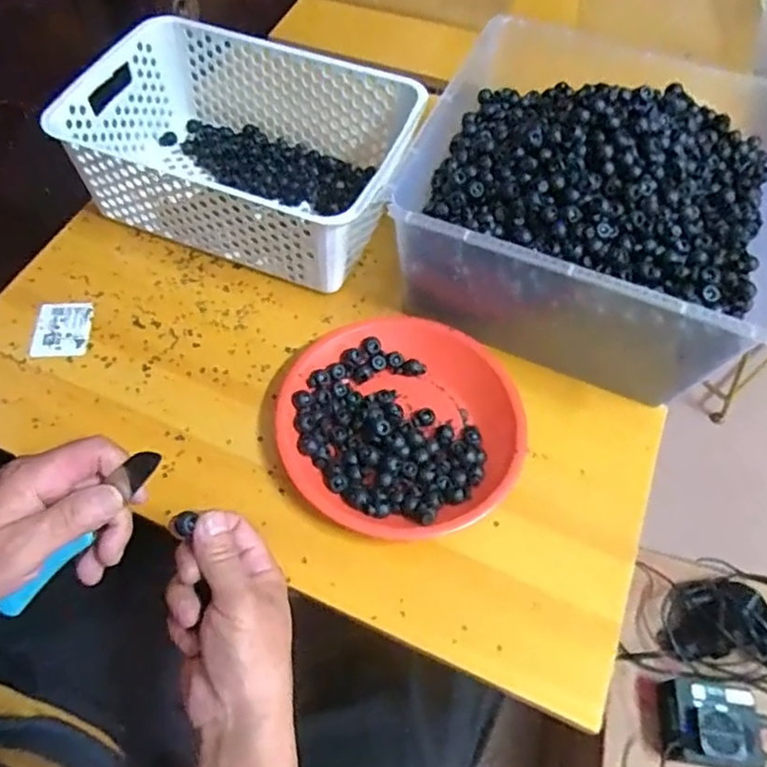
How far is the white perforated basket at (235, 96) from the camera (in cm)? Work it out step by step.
Endpoints: (43, 110), (378, 226)
Physical size ≈ 34.5 cm
Size in pixels = √((378 - 43)² + (226 - 110)²) = 355 px
Focal length ≈ 640 px
Depth = focal length · physical size / size in pixels = 640 · 34.5 / 355 = 62.2 cm
